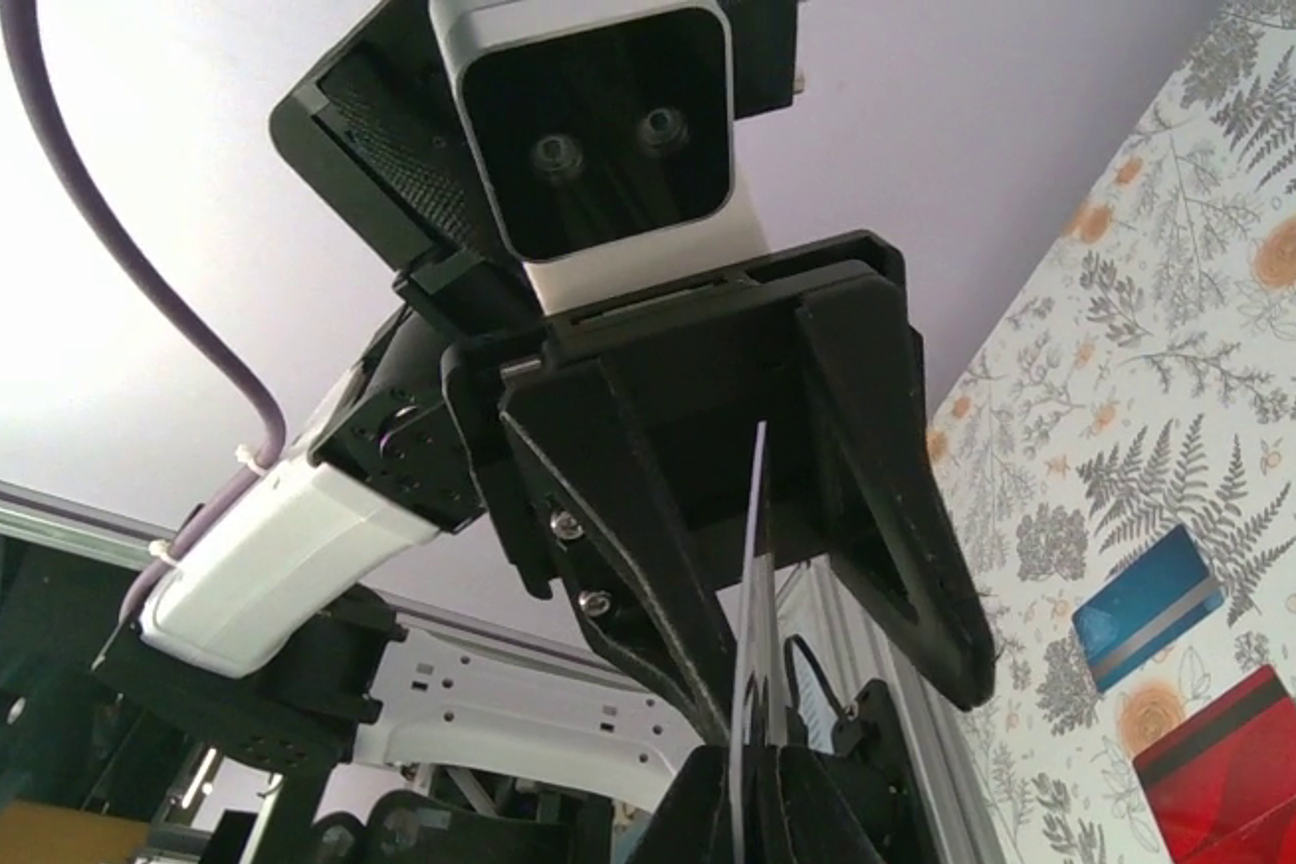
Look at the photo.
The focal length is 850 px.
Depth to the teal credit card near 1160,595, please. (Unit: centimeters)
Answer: approximately 43.6 cm
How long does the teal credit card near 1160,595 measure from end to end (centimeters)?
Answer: approximately 8.1 cm
